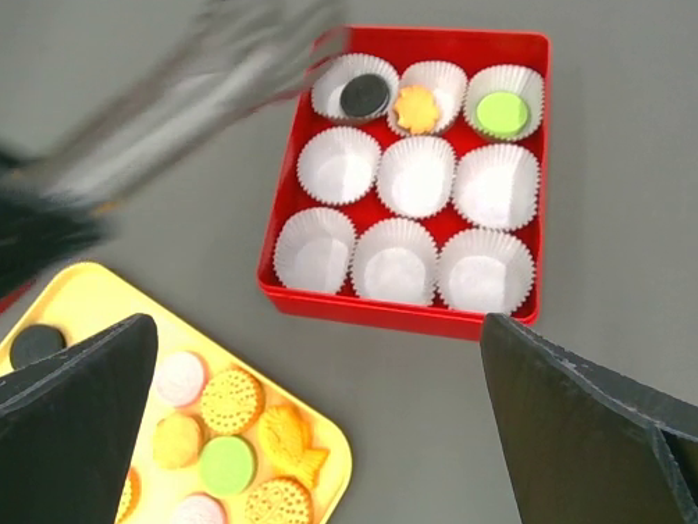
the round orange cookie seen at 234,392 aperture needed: 5 centimeters
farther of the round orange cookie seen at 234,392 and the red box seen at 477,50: the red box
